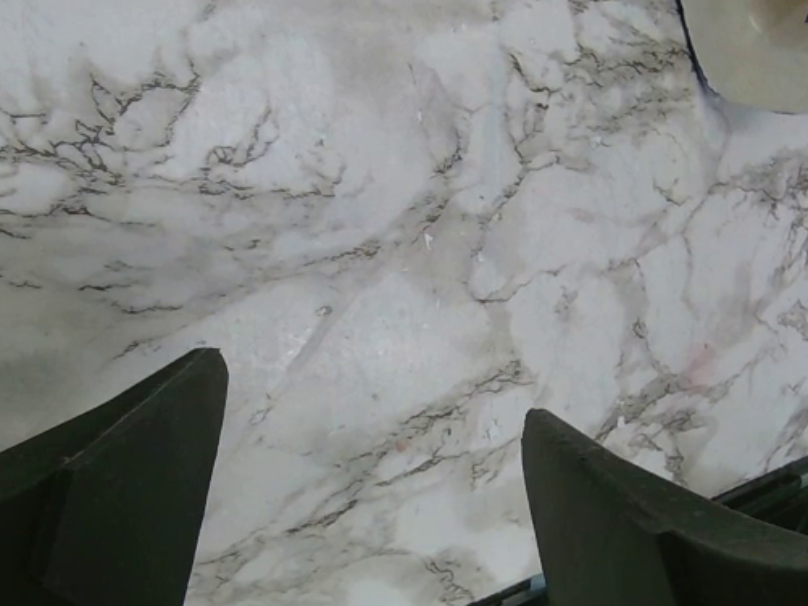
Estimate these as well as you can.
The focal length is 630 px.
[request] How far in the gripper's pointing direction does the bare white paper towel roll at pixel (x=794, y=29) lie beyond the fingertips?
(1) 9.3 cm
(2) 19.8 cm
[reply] (2)
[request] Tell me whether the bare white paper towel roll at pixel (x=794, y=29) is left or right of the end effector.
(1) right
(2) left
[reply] (1)
